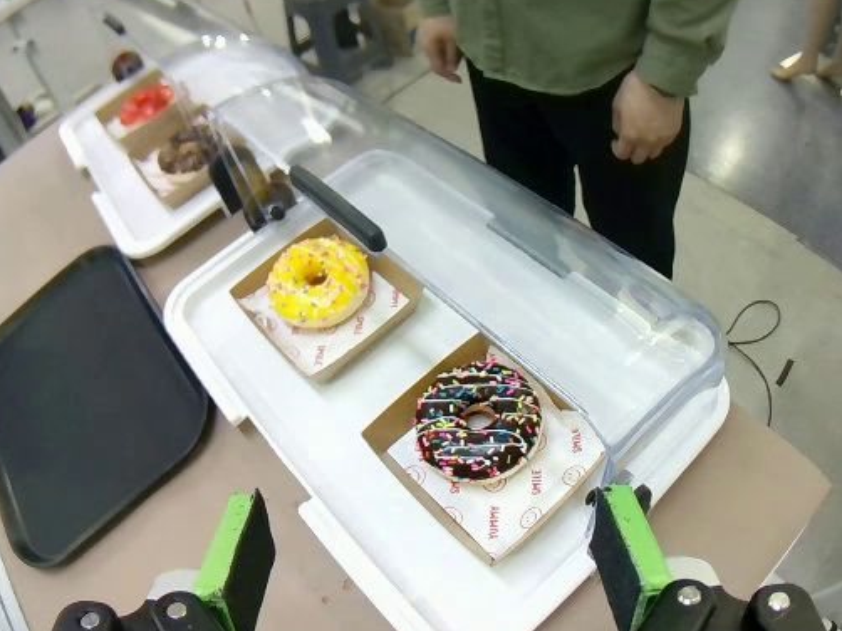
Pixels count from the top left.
1. Placing cropped thumbnails of the multicoloured-sprinkle donut at (490,391) and the yellow donut at (319,281) side by side in their original left-to-right order, which would be at the right end, the multicoloured-sprinkle donut at (490,391) or the yellow donut at (319,281)?
The multicoloured-sprinkle donut
2. Which way must the camera pan, right or left, for the tray at (88,400) to arrive at the middle of the frame?
Left
3. To push the multicoloured-sprinkle donut at (490,391) away from the yellow donut at (319,281), which side of the multicoloured-sprinkle donut at (490,391) does my hand go on, left or right, from the camera's view?
Left
